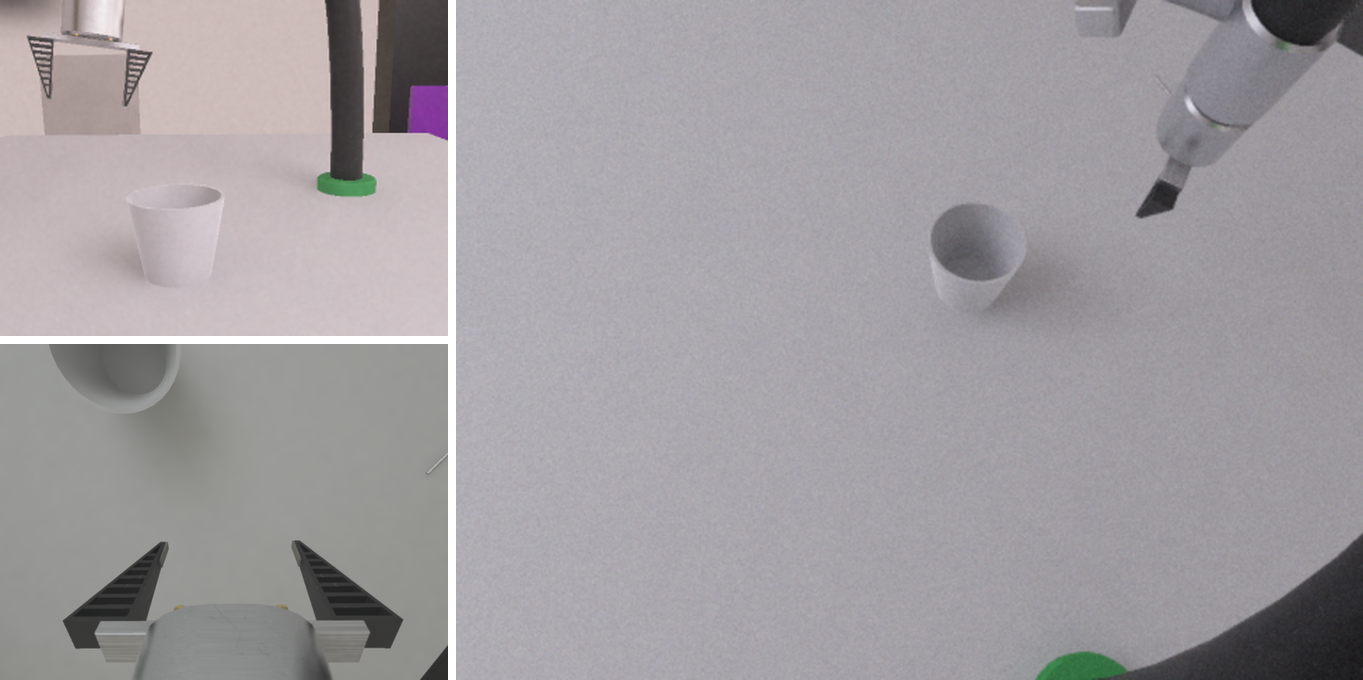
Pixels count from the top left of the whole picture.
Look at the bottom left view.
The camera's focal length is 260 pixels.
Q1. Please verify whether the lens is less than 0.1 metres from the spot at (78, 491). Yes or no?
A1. no

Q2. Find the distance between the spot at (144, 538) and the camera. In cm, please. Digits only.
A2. 31.8

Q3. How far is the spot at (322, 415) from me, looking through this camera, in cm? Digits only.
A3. 28.9

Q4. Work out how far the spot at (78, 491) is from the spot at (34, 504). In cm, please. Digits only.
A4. 5.0

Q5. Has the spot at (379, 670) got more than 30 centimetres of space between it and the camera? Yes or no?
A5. yes

